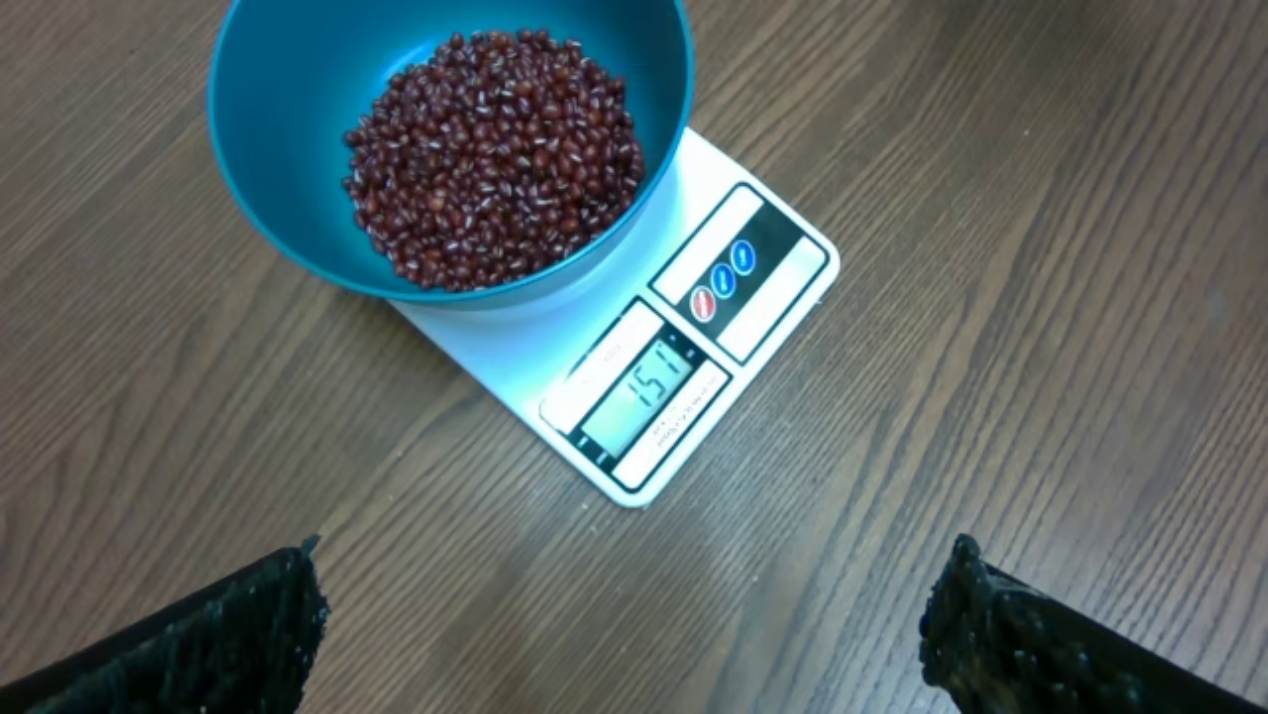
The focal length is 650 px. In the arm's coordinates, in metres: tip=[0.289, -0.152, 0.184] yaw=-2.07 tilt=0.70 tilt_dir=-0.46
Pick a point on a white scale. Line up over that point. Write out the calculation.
White scale: at (619, 359)
Going straight down, the gripper lands at: (645, 543)
Offset right in the picture ≈ -0.012 m
Offset up in the picture ≈ 0.078 m
Picture right, in the arm's axes = (cos(yaw), sin(yaw)) = (cos(-2.07), sin(-2.07)) = (-0.479, -0.878)
Picture up, in the arm's axes = (-sin(yaw), cos(yaw)) = (0.878, -0.479)
Move = offset right * picture right + offset up * picture up = -0.012 * (-0.479, -0.878) + 0.078 * (0.878, -0.479) = (0.074, -0.027) m
Goal = tip + move = (0.289, -0.152) + (0.074, -0.027) = (0.363, -0.179) m
Distance to move = sqrt(0.074^2 + (-0.027)^2) = 0.079 m
Already lined up (within 0.02 m)? 0.079 >= 0.02, so no
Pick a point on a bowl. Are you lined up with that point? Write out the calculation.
Bowl: at (310, 56)
Going straight down, the gripper lands at: (645, 543)
Offset right in the picture ≈ -0.136 m
Offset up in the picture ≈ 0.188 m
Picture right, in the arm's axes = (cos(yaw), sin(yaw)) = (cos(-2.07), sin(-2.07)) = (-0.479, -0.878)
Picture up, in the arm's axes = (-sin(yaw), cos(yaw)) = (0.878, -0.479)
Move = offset right * picture right + offset up * picture up = -0.136 * (-0.479, -0.878) + 0.188 * (0.878, -0.479) = (0.230, 0.029) m
Goal = tip + move = (0.289, -0.152) + (0.230, 0.029) = (0.519, -0.123) m
Distance to move = sqrt(0.230^2 + 0.029^2) = 0.232 m
Lined up (within 0.02 m)? 0.232 >= 0.02, so no
